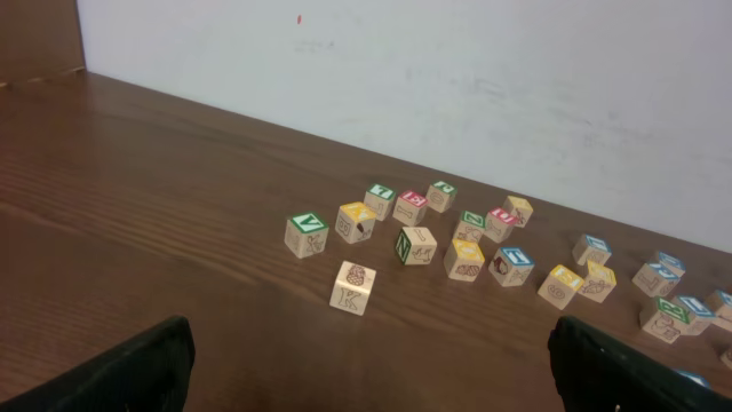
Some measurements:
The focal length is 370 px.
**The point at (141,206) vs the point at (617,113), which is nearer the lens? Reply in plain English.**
Depth-wise, of the point at (141,206) and the point at (617,113), the nearer is the point at (141,206).

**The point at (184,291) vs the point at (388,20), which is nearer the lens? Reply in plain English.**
Depth-wise, of the point at (184,291) and the point at (388,20), the nearer is the point at (184,291).

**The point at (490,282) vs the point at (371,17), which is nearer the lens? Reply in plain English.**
Depth-wise, of the point at (490,282) and the point at (371,17), the nearer is the point at (490,282).

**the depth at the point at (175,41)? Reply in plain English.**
The point at (175,41) is at a depth of 22.9 in.

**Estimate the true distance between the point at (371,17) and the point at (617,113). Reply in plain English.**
The straight-line distance between the point at (371,17) and the point at (617,113) is 15.2 in.

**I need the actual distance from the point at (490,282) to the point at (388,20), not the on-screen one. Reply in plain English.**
The actual distance between the point at (490,282) and the point at (388,20) is close to 15.0 in.

